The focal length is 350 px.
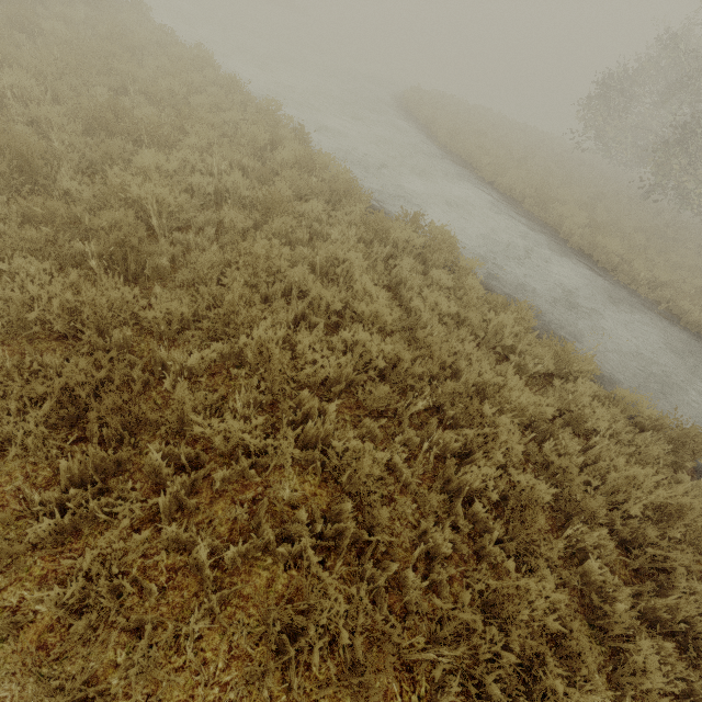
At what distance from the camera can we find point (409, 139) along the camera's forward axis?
14.7 meters

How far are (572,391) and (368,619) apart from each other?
159 inches

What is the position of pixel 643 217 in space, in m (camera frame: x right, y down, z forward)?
(13.36, -6.09, 16.05)

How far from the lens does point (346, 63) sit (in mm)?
25281

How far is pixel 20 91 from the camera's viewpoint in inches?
229

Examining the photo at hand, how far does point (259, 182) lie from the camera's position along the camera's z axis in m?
6.67

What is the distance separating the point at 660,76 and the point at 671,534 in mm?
24217

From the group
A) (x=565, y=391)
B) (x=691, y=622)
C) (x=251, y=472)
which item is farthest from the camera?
(x=565, y=391)

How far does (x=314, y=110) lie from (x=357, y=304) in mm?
12439

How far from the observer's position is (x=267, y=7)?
3469 centimetres

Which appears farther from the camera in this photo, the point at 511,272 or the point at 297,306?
the point at 511,272

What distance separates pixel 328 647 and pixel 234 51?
22.0m

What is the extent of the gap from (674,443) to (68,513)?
23.2 feet

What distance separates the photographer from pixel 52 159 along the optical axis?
500 centimetres

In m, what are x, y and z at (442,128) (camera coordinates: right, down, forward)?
(4.33, -10.51, 16.61)

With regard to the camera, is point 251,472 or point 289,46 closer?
point 251,472

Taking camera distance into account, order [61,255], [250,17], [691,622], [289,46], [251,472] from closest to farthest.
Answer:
[251,472] → [691,622] → [61,255] → [289,46] → [250,17]

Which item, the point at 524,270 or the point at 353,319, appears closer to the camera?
the point at 353,319

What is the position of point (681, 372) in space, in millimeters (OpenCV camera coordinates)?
(7177, 464, 7617)

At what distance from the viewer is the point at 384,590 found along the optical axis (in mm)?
2609

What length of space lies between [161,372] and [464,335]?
155 inches

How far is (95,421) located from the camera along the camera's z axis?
2.65 metres
